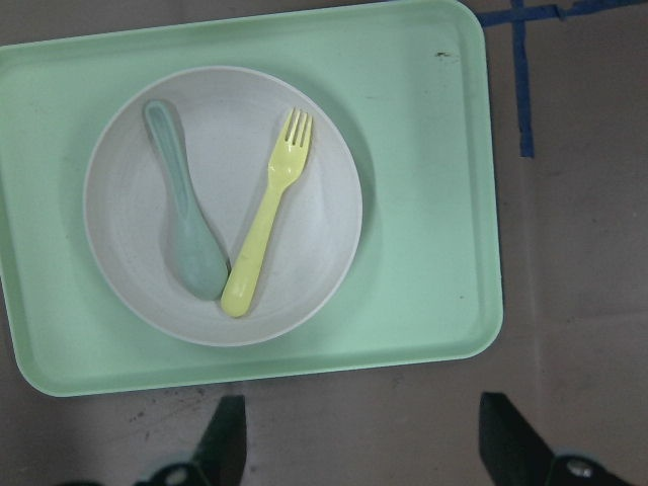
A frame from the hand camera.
Q: How far does the camera sit from the grey-green spoon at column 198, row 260? [metres]
A: The grey-green spoon sits about 0.349 metres away.
Q: How much left-right adjustment before the fingers are lined up with the rectangular mint-green tray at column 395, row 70? [metres]
A: Estimate: 0.037 metres to the right.
Q: To have my jaws aim straight at the rectangular mint-green tray, which way in my camera view: up or down?
A: Up in the wrist-cam view.
